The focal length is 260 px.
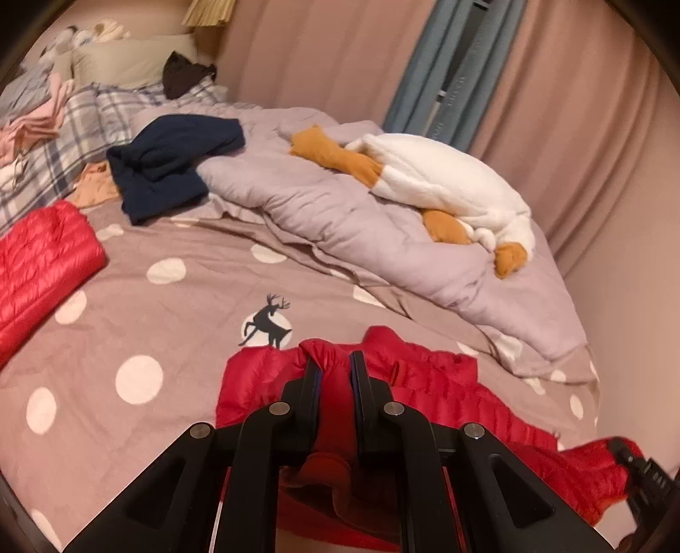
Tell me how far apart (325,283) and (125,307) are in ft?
1.08

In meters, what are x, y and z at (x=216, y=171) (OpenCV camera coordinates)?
(-0.277, -0.276, 0.513)

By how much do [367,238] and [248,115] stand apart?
2.637ft

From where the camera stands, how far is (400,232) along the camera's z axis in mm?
462

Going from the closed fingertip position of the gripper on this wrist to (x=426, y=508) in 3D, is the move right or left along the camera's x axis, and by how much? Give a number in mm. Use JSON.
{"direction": "right", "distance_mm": 20}

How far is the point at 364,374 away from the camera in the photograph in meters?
0.10

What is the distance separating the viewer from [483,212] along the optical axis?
1.785 ft

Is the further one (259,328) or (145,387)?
(259,328)

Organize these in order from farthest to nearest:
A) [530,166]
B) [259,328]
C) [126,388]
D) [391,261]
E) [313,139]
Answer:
1. [530,166]
2. [313,139]
3. [391,261]
4. [259,328]
5. [126,388]

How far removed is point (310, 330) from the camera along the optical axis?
374 millimetres

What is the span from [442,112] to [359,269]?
973 millimetres

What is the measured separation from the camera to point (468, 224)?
1.859 feet

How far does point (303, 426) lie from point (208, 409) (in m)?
0.24

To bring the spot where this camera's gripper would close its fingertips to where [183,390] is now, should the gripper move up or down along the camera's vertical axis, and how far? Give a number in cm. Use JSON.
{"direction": "down", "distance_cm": 8.4}

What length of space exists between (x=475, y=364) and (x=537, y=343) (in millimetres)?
263

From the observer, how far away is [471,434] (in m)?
0.07

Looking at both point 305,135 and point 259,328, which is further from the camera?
point 305,135

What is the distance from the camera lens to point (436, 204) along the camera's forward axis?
22.28 inches

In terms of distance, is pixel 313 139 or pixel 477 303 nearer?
pixel 477 303

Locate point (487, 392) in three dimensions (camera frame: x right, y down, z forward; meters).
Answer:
(0.229, 0.154, 0.328)

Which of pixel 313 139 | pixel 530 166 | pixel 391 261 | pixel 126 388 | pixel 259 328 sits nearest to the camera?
pixel 126 388

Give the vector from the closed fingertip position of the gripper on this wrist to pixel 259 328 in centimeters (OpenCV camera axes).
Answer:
(-10.8, 1.8, 22.3)

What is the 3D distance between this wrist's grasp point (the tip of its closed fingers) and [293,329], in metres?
0.24

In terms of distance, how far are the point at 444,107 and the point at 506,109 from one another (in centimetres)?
28.8

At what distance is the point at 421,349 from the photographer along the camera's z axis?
1.249 ft

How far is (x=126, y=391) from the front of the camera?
0.22 metres

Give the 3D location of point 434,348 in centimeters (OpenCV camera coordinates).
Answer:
(16.1, 9.5, 40.3)
